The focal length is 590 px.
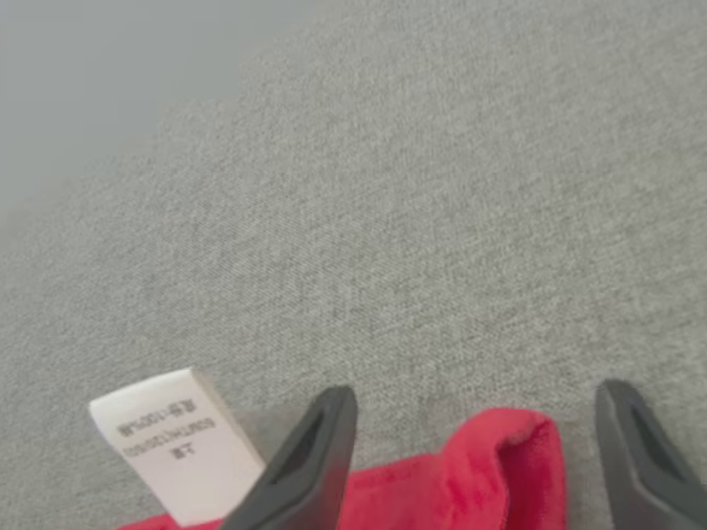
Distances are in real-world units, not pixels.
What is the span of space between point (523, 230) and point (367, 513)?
0.065 meters

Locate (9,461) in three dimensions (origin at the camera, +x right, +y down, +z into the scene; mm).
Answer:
(-106, 62, 204)

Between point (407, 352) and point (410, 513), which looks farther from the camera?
point (407, 352)

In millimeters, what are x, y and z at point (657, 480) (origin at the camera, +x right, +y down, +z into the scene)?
(39, 28, 70)

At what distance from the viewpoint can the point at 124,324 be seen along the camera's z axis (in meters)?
0.205

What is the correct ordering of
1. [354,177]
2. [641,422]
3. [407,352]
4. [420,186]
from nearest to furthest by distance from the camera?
[641,422], [407,352], [420,186], [354,177]

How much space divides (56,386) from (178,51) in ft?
1.506

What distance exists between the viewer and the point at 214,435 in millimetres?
117

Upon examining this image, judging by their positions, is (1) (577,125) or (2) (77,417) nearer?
(1) (577,125)

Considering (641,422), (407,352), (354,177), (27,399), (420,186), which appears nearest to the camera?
(641,422)

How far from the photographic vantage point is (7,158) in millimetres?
716

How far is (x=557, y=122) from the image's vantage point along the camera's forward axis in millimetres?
137

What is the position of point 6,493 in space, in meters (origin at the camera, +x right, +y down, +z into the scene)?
(-0.102, 0.069, 0.194)

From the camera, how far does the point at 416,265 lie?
0.457 ft

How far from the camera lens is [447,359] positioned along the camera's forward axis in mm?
120

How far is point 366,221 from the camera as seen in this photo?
0.523ft

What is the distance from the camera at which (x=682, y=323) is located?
9.4cm

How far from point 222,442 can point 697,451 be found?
8.4 cm

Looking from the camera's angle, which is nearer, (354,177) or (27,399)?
(354,177)

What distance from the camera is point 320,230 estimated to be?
0.554 ft

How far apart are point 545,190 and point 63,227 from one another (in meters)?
0.237

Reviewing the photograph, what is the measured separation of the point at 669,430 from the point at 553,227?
49 millimetres

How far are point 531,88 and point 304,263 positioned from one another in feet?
0.245
